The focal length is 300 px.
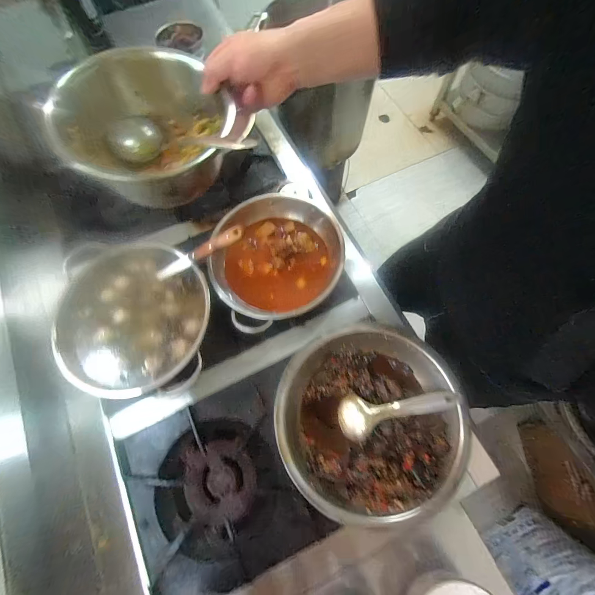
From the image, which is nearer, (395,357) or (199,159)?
(199,159)

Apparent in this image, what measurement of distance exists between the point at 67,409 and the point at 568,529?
1.513 meters

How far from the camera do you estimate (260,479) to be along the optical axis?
55.1 centimetres

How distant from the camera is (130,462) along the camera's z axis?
0.555m

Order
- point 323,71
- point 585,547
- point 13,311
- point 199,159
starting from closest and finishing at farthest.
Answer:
point 199,159 → point 323,71 → point 13,311 → point 585,547

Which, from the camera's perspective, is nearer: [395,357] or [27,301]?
[395,357]

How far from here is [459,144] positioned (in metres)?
1.764

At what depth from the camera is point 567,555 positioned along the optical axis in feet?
2.991

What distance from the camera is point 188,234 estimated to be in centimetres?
71.0

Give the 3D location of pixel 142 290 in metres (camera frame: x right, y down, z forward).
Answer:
(-0.311, -0.013, 0.610)

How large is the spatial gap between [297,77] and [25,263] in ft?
2.491

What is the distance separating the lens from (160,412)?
0.585m

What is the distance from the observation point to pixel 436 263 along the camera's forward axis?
2.200ft

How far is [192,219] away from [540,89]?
0.658 metres

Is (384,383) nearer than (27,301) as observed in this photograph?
Yes

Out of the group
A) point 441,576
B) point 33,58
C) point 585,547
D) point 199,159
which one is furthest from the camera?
point 585,547

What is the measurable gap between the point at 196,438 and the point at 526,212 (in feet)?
2.371

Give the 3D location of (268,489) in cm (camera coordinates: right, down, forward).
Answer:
(-5.1, 33.8, 53.5)

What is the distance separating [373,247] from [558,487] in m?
1.134

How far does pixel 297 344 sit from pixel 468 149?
169.1 cm

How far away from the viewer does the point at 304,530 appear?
500mm

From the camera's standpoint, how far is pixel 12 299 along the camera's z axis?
0.706 m

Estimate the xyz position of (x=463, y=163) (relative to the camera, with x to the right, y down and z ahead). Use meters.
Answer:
(0.895, -0.721, 1.641)
